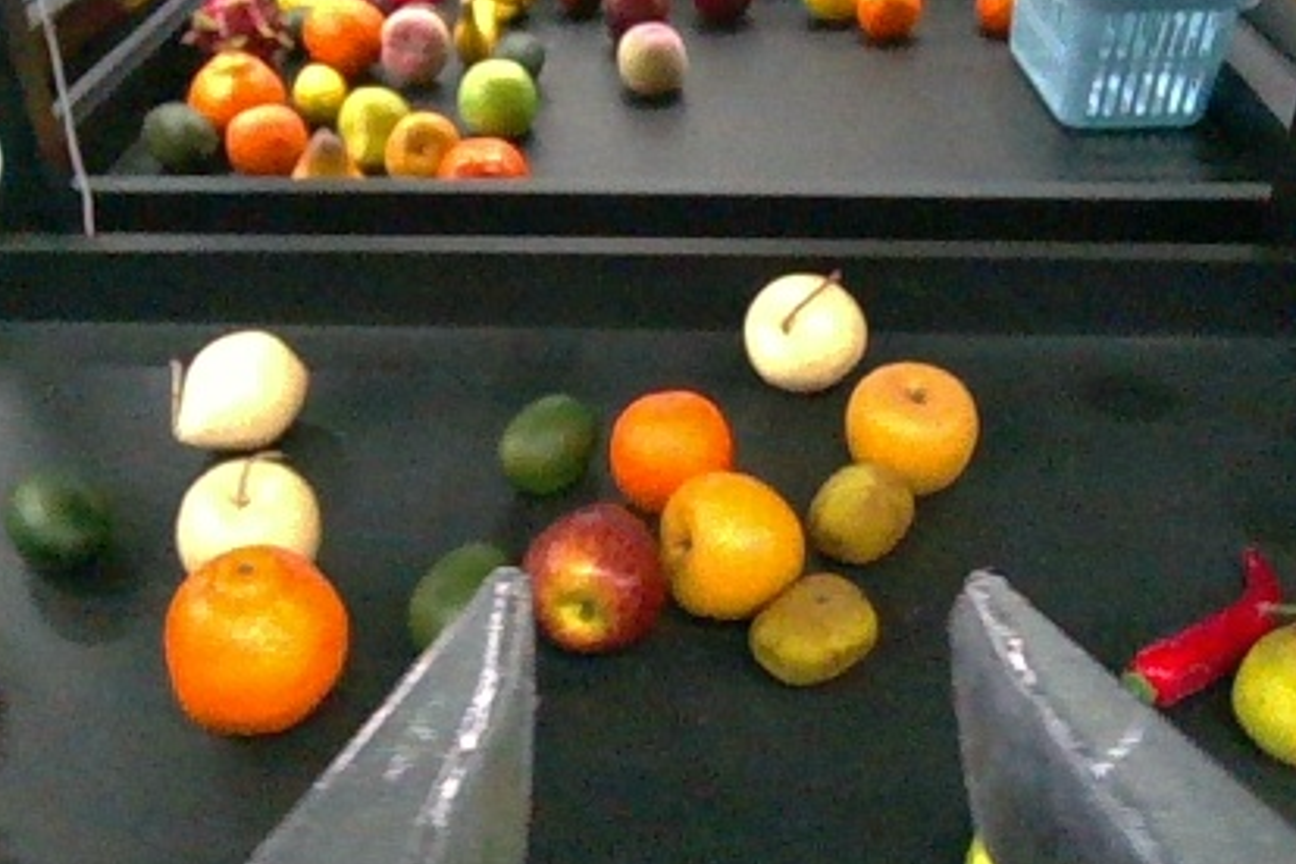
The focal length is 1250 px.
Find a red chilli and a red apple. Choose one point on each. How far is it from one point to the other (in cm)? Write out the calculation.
Red chilli: pixel (1184, 662), depth ~ 66.3 cm
Red apple: pixel (593, 561), depth ~ 67.8 cm
Gap in the image plane ~ 32.1 cm
Depth gap = 67.8 - 66.3 = 1.5 cm
Straight-line distance = sqrt(gap in the image plane**2 + depth gap**2) = sqrt(32.1**2 + 1.5**2) = 32.1 cm
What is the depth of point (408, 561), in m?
0.770
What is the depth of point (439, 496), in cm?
81.9
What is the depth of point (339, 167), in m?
1.145
